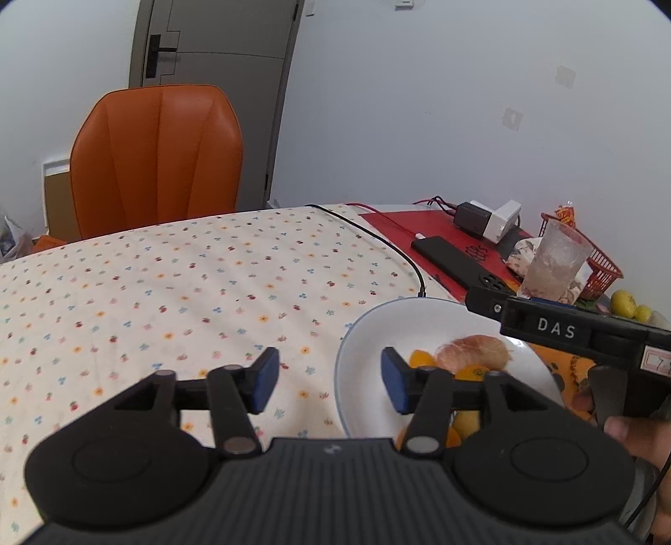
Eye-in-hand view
Tell me how far into the scene the spot at pixel (x=491, y=426) sits, measured from the camera. Answer in a sentence.
=> From the viewpoint of this photo, the spot at pixel (x=491, y=426) is 6.1 cm away.
The red basket @ (x=596, y=264) is how far from the camera? Tell me briefly.
=> The depth at the red basket @ (x=596, y=264) is 40.9 cm.
What's the range from the camera to the orange chair @ (x=157, y=159)? Answer in a sentence.
=> The range from the camera to the orange chair @ (x=157, y=159) is 71.3 cm.
Which has the larger distance to the camera, the spot at pixel (x=337, y=110) or the white plate @ (x=378, y=327)? Answer in a sentence.
=> Between the spot at pixel (x=337, y=110) and the white plate @ (x=378, y=327), the more distant from the lens is the spot at pixel (x=337, y=110).
Tell me the distance from the viewpoint to the spot at pixel (x=488, y=349). Answer in a sentence.
=> The distance from the camera to the spot at pixel (x=488, y=349) is 25.3 cm.
Determine whether the spot at pixel (x=242, y=225) is positioned at a distance of less than 30 cm from the camera. True or false?
=> false
